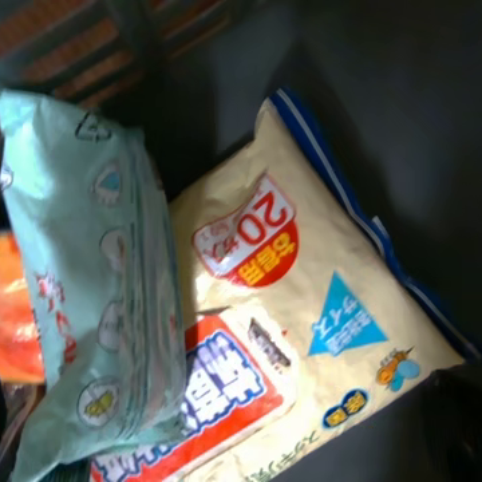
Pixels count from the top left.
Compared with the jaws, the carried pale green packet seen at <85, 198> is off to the left.
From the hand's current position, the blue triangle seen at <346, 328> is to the right.
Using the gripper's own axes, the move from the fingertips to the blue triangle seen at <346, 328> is 0.051 m to the right, 0.027 m down and 0.059 m forward.
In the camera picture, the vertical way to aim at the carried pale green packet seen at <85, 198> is up.
